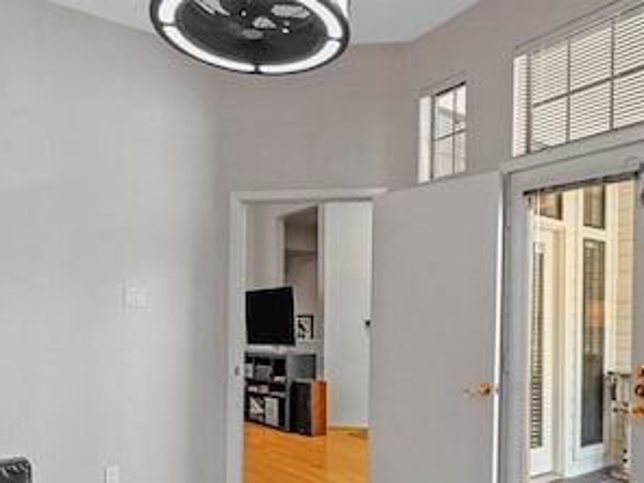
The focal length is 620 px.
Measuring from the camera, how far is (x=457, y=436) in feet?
10.7

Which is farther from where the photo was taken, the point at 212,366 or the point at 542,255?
the point at 212,366

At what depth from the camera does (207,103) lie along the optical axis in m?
4.33

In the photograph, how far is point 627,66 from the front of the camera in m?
2.81

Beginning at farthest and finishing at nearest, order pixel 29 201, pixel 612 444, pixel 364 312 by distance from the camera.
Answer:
pixel 364 312 → pixel 29 201 → pixel 612 444

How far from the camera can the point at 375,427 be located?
3769mm

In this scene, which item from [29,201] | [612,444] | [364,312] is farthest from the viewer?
[364,312]

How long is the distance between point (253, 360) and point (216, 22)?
627cm

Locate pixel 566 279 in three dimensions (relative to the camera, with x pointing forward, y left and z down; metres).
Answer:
(3.04, -1.25, 0.20)

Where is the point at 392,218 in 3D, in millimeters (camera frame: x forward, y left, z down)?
(3794, -446, -121)

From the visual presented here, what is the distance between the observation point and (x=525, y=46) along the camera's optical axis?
3.31 metres

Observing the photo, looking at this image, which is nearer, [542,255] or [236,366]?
[542,255]

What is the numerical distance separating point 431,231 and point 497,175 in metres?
0.51

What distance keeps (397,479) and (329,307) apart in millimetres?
4092

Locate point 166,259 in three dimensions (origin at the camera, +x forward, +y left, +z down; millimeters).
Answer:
(4074, 979, 145)

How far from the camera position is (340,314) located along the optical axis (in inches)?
302

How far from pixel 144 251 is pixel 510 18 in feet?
8.32

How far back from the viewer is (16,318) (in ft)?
11.7

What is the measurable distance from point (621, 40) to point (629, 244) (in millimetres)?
950

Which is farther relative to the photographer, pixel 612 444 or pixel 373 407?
pixel 373 407

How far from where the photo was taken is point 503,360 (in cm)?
319

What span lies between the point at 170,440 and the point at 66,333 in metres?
0.93

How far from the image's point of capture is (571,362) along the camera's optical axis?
3.00 meters
